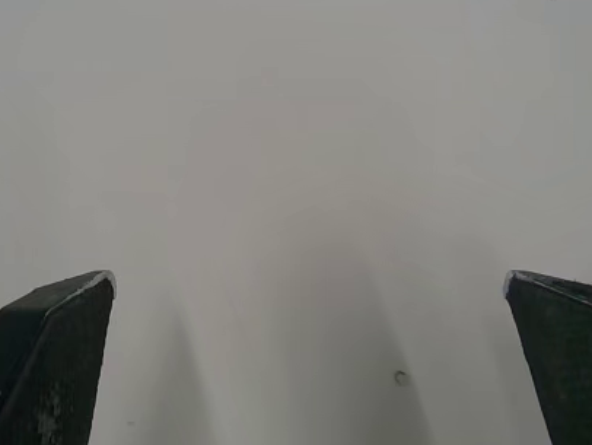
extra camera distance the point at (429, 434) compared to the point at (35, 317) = 53 millimeters
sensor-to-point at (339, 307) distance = 140 millimeters
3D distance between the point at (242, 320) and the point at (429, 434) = 49 millimeters
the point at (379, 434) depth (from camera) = 125 millimeters
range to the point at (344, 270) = 144 millimeters
